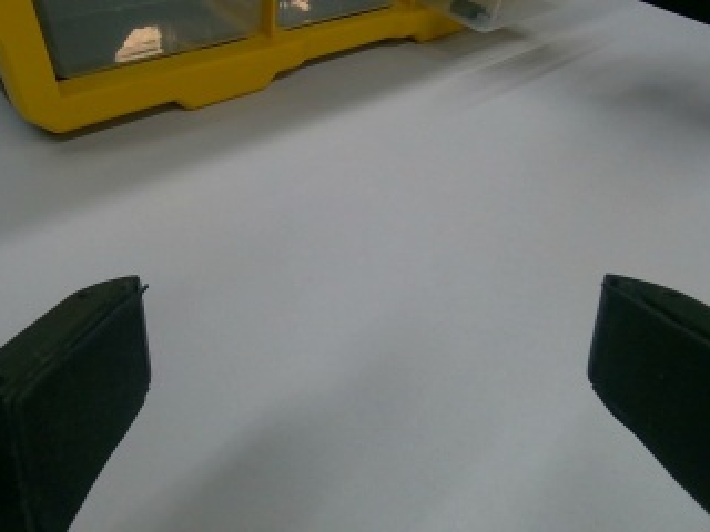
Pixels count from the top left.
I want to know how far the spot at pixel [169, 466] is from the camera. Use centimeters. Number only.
12.9
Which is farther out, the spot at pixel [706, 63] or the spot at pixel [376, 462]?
spot at pixel [706, 63]
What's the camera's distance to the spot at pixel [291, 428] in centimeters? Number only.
14.2
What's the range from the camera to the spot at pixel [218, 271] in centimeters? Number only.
17.9
